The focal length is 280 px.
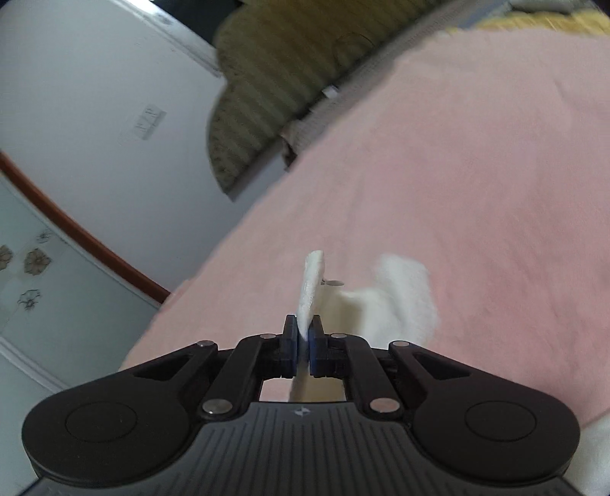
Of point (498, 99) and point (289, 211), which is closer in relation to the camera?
point (498, 99)

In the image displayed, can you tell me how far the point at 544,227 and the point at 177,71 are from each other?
1389 millimetres

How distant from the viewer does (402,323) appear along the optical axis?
0.13 m

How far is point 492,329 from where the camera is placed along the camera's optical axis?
9.6cm

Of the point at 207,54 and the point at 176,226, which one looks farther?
the point at 176,226

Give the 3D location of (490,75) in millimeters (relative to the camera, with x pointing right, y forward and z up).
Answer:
(171, 180, 168)

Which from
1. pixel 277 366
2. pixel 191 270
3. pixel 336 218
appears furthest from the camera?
pixel 191 270

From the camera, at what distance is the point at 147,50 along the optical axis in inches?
34.86

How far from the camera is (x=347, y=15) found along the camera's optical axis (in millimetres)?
886

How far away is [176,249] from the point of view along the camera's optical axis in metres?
1.37

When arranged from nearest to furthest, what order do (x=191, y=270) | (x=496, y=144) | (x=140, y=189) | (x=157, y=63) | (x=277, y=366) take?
1. (x=277, y=366)
2. (x=496, y=144)
3. (x=157, y=63)
4. (x=140, y=189)
5. (x=191, y=270)

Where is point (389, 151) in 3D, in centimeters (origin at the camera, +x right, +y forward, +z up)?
(7.5, 23.7, 9.6)

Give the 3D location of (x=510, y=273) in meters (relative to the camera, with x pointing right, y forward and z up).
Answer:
(0.090, 0.101, -0.008)

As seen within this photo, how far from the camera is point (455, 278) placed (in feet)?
0.41

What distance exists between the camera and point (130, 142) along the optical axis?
107.7 centimetres

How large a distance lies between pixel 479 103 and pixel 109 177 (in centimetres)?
150.7

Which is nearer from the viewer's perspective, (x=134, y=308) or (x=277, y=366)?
(x=277, y=366)

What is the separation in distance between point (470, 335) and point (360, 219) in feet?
0.43

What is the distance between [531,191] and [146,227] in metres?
1.52

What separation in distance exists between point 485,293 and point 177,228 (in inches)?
56.34

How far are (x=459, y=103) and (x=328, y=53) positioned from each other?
1079 mm

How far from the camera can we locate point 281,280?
0.25 meters

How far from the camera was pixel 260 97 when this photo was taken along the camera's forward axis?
41.29 inches
